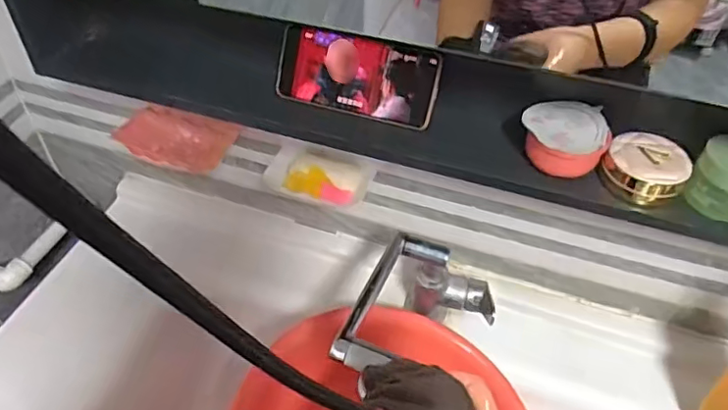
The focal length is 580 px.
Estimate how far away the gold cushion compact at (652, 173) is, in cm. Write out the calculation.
Opposite edges: (600, 169), (693, 169)
Actual size: about 8.7 cm
Size in the image = 693 - 600 = 93 px
Depth = focal length * actual size / size in the image = 580 * 8.7 / 93 = 54.3 cm
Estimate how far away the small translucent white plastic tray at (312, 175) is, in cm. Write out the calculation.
Opposite edges: (268, 165), (367, 190)
Actual size: about 12.6 cm
Size in the image = sqrt((367 - 268)^2 + (190 - 165)^2) = 102 px
Depth = focal length * actual size / size in the image = 580 * 12.6 / 102 = 71.6 cm
